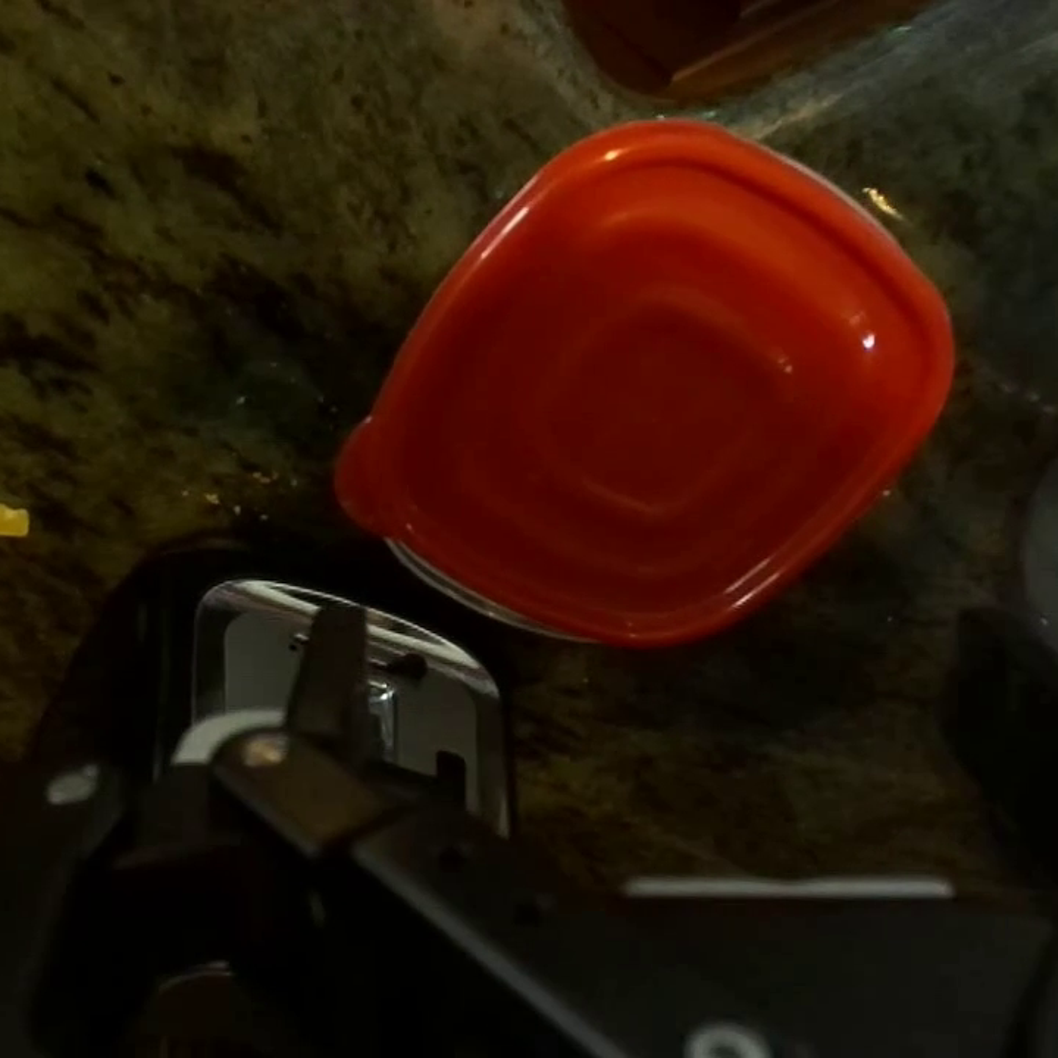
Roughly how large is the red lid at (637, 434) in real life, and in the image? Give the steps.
Actual size ≈ 15.6 cm
Edges: (527, 616), (798, 168)
Size in pixels = √((798 - 527)² + (616 - 168)²) = 524 px
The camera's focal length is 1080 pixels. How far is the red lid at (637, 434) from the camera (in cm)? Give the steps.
Distance from the camera = focal length · actual size / size in pixels = 1080 · 15.6 / 524 = 32.2 cm
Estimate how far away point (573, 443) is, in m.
0.329
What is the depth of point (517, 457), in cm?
32.9
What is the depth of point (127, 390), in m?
0.401
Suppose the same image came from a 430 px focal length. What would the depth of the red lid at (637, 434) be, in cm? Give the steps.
Distance from the camera = focal length · actual size / size in pixels = 430 · 15.6 / 524 = 12.8 cm
